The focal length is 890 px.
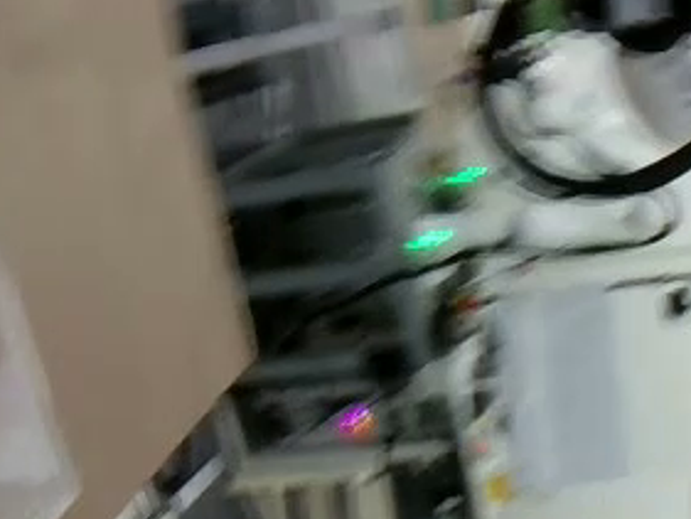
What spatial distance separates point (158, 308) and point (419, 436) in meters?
2.058

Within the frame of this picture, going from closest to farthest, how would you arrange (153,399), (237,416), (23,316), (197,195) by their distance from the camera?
(23,316) < (153,399) < (197,195) < (237,416)

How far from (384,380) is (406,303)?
1.101 ft

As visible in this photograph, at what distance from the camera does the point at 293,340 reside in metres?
2.946

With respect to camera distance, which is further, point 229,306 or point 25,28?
point 229,306

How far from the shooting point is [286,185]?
247.6 cm

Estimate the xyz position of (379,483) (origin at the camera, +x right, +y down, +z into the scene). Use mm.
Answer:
(101, 702, 2758)

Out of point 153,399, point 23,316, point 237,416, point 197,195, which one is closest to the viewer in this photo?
point 23,316

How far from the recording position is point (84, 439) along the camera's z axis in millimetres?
686

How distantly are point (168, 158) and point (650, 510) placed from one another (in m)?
3.583

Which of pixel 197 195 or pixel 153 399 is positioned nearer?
pixel 153 399

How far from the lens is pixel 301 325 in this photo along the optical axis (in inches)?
115.49

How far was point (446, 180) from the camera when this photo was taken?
118.46 inches

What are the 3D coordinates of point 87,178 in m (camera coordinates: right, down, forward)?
(-0.223, -0.073, 0.750)

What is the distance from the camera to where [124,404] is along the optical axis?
2.470 ft

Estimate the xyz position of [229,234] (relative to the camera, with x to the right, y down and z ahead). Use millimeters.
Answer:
(-373, -83, 2867)

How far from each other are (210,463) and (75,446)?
206.9cm

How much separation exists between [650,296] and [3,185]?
345.1cm

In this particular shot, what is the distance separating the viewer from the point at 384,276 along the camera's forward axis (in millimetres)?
2508

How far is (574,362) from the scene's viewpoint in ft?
8.179

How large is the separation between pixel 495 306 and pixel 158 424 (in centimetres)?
205.1

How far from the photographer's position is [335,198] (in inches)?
108.81

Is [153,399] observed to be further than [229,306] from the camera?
No
